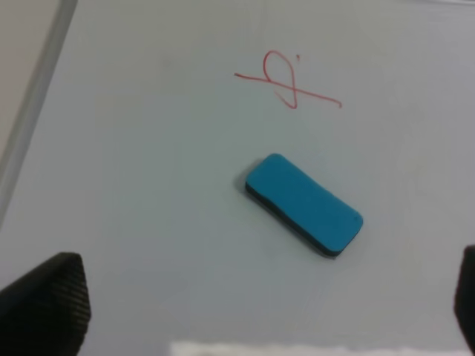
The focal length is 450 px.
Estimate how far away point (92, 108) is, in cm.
44.8
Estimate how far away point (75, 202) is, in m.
0.41
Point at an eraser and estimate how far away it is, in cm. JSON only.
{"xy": [304, 205], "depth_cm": 40.6}
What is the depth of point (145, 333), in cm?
36.5
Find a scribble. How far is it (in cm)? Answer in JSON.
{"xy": [286, 81], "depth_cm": 48.3}
